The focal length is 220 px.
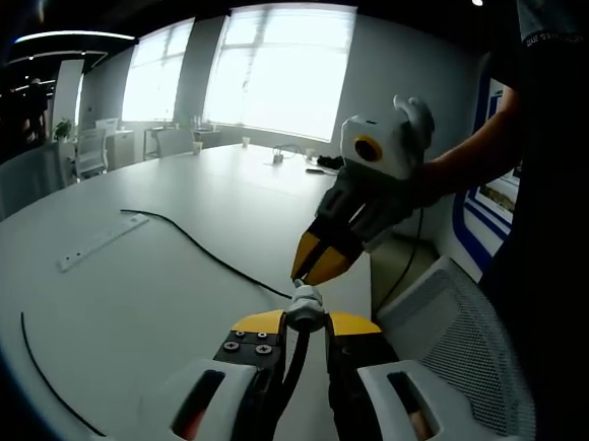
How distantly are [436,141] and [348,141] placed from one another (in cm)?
223.3

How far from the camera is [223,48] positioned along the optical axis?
213.1cm

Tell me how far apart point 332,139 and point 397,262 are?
1441 millimetres

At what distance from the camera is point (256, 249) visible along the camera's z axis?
0.47 m

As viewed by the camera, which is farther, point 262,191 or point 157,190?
point 262,191

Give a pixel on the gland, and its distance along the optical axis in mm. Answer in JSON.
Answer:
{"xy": [304, 303], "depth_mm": 116}

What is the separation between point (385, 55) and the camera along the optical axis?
62.40 inches

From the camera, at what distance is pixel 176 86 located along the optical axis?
252.6cm

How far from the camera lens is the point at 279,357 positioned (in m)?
0.07

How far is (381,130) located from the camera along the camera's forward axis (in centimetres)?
14.9

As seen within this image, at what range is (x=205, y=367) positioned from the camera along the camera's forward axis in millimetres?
55

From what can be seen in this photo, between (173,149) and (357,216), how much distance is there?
57.62 inches

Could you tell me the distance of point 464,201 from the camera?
1580 mm

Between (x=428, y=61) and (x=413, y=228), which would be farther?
(x=413, y=228)

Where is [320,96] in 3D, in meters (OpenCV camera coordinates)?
(0.270, -1.355, 2.061)

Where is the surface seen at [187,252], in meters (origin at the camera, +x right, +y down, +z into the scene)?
(-0.227, 0.069, 0.411)

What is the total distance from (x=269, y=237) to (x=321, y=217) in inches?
13.15

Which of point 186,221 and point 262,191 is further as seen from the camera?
point 262,191
